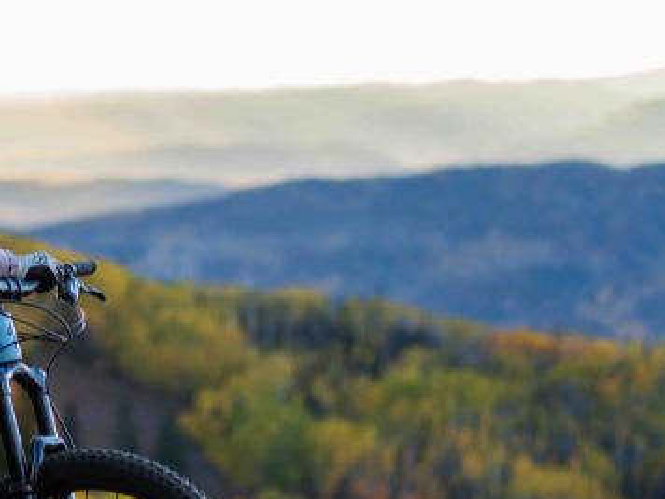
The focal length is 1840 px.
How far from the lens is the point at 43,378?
20.7 feet

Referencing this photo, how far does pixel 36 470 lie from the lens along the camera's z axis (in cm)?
643

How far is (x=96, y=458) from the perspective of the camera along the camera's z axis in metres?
6.27

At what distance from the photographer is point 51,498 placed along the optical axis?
6478 mm
